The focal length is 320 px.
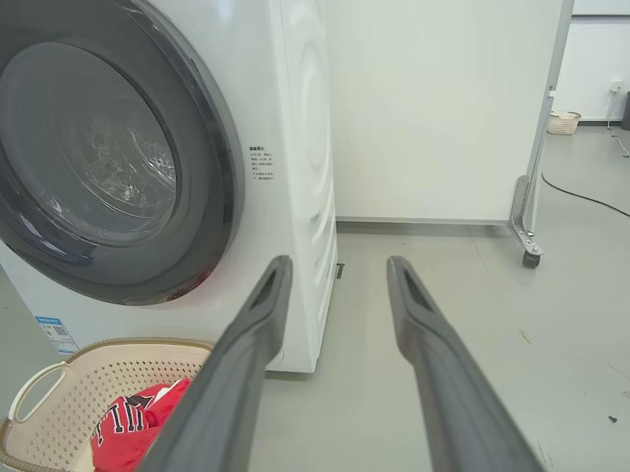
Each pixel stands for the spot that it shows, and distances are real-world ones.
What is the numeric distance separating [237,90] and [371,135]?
699 millimetres

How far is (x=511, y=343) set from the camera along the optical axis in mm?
698

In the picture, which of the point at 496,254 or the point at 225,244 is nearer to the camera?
the point at 225,244

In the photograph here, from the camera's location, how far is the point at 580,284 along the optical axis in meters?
0.851

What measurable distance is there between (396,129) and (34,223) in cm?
91.7

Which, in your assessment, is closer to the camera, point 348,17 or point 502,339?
point 502,339

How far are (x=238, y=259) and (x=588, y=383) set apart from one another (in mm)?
718

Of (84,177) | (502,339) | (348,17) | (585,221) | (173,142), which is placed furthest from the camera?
(585,221)

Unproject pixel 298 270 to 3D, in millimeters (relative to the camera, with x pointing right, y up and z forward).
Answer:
(-27, -56, 517)

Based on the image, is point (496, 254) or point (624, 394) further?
point (496, 254)

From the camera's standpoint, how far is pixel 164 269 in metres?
0.501

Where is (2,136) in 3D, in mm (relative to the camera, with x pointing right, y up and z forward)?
(-469, 149, 486)

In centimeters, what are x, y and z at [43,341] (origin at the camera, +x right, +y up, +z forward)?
(-71.8, -27.8, 82.7)

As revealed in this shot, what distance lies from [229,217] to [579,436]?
2.239 ft

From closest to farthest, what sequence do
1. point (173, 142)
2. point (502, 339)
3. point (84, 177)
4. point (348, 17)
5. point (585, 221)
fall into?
point (173, 142), point (84, 177), point (502, 339), point (348, 17), point (585, 221)

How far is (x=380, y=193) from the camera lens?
1.122 metres

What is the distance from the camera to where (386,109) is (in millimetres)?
996

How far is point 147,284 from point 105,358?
207 mm

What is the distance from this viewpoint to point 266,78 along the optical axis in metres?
0.401

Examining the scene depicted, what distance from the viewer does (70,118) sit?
47.3cm

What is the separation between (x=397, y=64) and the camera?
3.073ft

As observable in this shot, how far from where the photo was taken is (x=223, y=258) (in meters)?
0.533

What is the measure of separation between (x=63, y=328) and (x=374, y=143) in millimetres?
963
